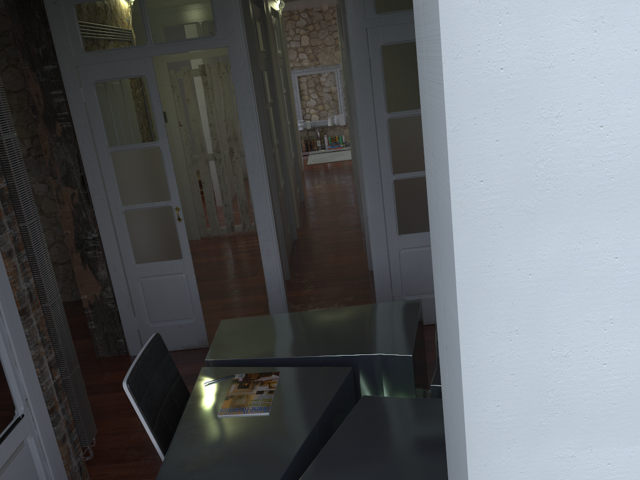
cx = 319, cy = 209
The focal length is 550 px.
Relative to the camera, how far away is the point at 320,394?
238cm

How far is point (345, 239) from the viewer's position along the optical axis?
6332mm

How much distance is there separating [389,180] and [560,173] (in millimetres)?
2954

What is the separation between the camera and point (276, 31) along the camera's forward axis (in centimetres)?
750

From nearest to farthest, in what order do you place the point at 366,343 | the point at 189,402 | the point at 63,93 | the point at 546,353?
1. the point at 546,353
2. the point at 189,402
3. the point at 366,343
4. the point at 63,93

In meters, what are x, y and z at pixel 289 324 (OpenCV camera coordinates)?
(-0.17, 0.63, 3.03)

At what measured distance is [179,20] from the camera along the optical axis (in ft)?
11.9

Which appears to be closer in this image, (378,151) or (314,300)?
(378,151)

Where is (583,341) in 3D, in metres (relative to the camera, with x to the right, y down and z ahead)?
(0.48, 0.24, 1.02)

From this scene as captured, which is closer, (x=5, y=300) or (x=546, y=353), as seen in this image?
(x=546, y=353)

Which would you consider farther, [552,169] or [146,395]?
[146,395]

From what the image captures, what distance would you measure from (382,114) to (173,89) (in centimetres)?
361

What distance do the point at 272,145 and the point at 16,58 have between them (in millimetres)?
2421

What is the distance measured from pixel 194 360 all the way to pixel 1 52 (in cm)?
324

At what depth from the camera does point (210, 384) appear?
256 centimetres

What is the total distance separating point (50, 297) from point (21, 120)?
309cm

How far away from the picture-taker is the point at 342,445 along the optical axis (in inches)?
80.8

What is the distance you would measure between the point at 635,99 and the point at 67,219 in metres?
3.92

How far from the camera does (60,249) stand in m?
5.40

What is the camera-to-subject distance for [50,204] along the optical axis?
5274 mm

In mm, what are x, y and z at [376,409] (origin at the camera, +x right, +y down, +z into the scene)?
(228, 807, 2233)

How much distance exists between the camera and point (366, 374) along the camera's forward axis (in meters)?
2.67

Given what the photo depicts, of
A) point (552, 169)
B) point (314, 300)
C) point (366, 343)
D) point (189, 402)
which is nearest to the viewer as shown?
point (552, 169)
